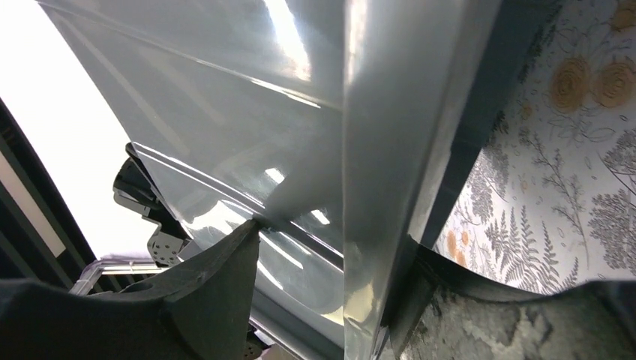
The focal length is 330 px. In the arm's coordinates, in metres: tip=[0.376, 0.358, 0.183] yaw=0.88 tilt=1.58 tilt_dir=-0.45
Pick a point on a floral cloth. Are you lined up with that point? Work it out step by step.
Floral cloth: at (539, 232)
Spot straight below the gripper: right of the picture
Gap right in the picture ≈ 0.132 m, after correcting for the viewing angle (in raw pixels, the point is left of the landing spot)
Gap up in the picture ≈ -0.034 m
Picture right, in the arm's axes = (cos(yaw), sin(yaw)) = (cos(0.88), sin(0.88)) = (0.637, 0.771)
Picture up, in the arm's axes = (-sin(yaw), cos(yaw)) = (-0.771, 0.637)
Move = gap right × picture right + gap up × picture up = 0.132 × (0.637, 0.771) + (-0.034) × (-0.771, 0.637) = (0.110, 0.080) m
New position = tip + move = (0.376, 0.358) + (0.110, 0.080) = (0.486, 0.438) m
Length of the move = √(0.110² + 0.080²) = 0.136 m
Lined up (within 0.02 m)? 0.136 ≥ 0.02, so no
